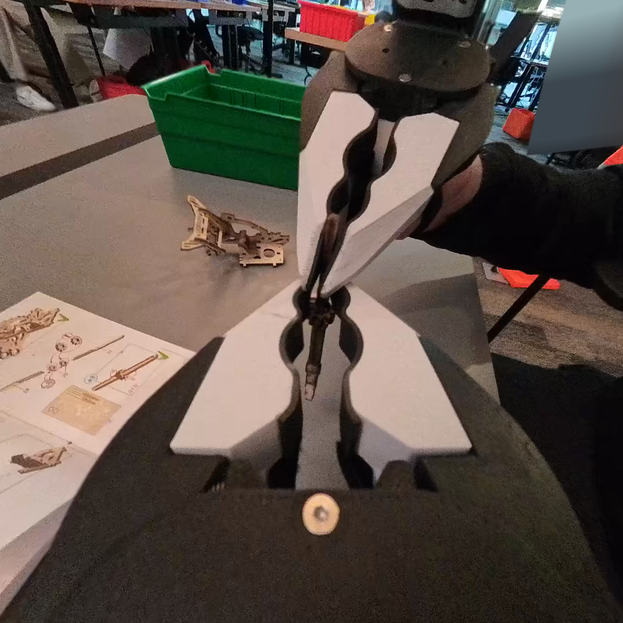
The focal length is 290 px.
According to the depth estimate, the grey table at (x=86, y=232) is 33.6 centimetres from the camera.
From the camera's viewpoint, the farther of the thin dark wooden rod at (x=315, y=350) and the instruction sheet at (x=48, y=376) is the instruction sheet.
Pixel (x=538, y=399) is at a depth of 25.8 centimetres.
